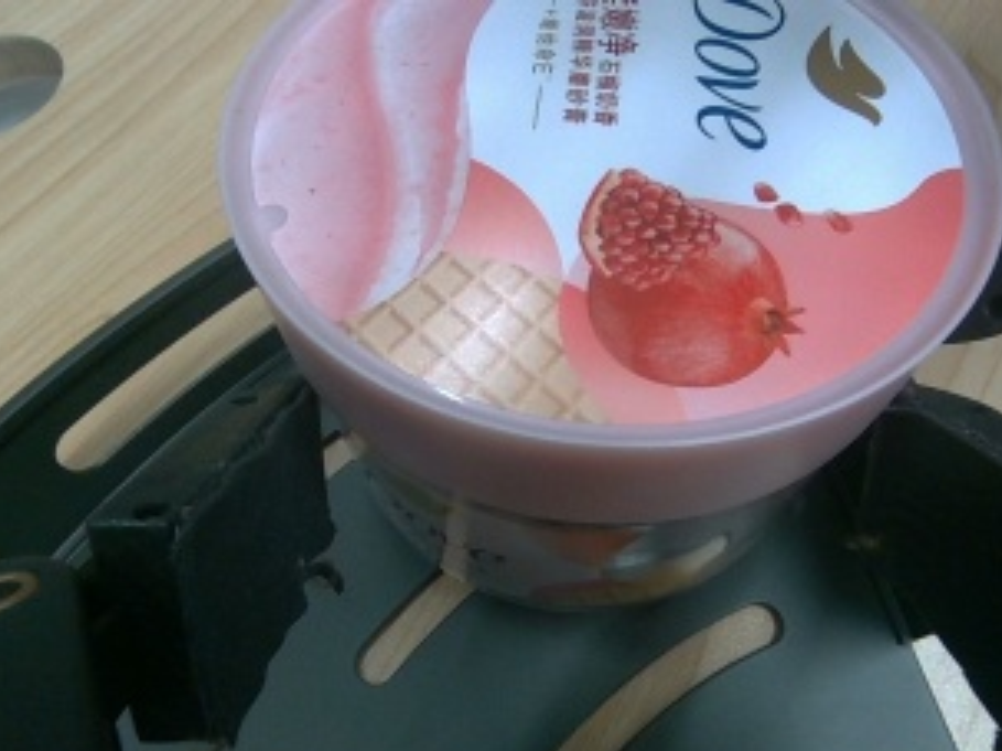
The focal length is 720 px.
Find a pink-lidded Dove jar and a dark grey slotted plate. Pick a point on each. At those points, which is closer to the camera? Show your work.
Pink-lidded Dove jar: at (620, 220), depth: about 7.3 cm
Dark grey slotted plate: at (815, 719), depth: about 13.1 cm
Comparison: 7.3 < 13.1
Closer: pink-lidded Dove jar
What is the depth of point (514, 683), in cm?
13.7
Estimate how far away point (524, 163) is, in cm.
7.7
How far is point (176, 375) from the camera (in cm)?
15.8
